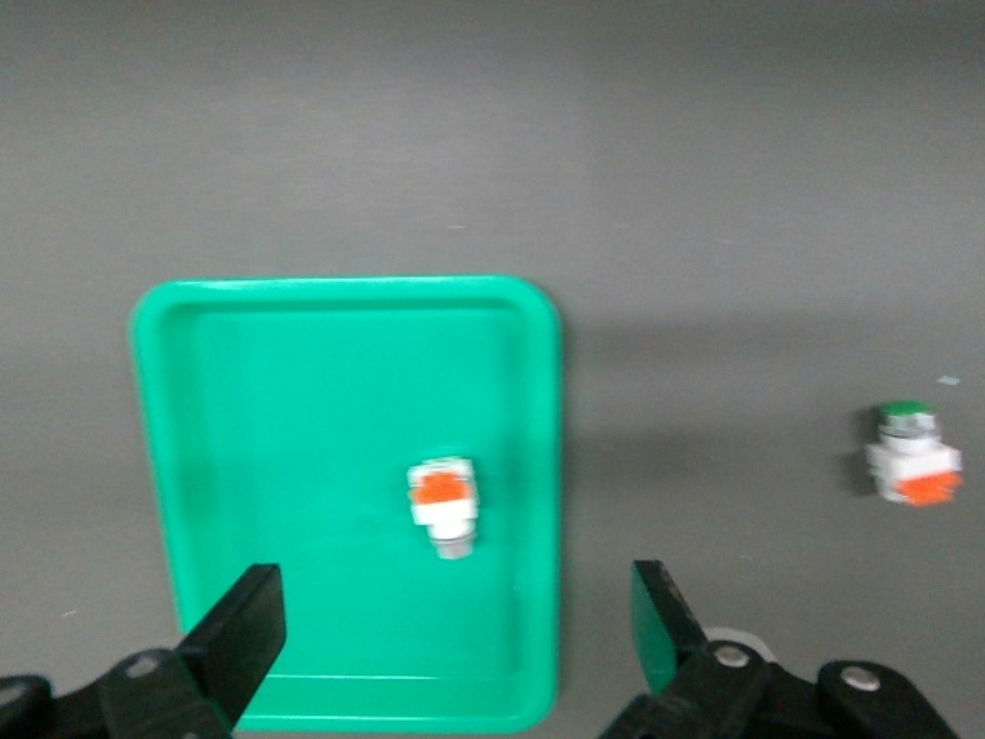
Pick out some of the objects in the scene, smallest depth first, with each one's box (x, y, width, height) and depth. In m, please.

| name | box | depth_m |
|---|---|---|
| white and orange connector | [866, 400, 96, 107] | 0.375 |
| white and orange connector | [408, 457, 71, 102] | 0.388 |
| green plastic tray | [134, 276, 426, 457] | 0.410 |

